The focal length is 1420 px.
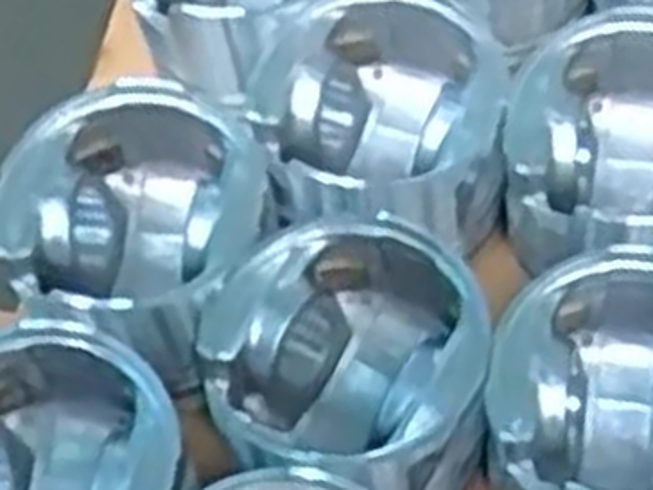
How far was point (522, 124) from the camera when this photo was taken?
610 mm

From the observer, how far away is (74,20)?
2006mm

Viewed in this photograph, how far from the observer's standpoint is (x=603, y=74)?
0.650 metres

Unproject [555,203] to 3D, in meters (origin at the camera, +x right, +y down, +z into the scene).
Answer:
(0.096, -0.018, 0.594)

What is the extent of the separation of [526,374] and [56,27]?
1.578m

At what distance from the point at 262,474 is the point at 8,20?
1.655 meters

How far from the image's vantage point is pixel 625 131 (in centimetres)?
64.7

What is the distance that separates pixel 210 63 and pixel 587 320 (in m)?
0.215

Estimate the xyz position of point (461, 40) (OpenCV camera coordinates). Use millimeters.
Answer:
(61, -92, 646)

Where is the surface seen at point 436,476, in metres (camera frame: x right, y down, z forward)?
(0.044, 0.092, 0.564)

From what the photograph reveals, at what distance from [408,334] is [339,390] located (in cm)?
3.8

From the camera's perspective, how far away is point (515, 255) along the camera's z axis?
2.102 ft

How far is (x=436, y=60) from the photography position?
662mm

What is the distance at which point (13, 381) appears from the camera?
1.906 feet

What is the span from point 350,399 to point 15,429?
137mm

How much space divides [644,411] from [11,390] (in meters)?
0.258

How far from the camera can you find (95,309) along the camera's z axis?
0.566m

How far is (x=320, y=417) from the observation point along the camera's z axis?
23.75 inches
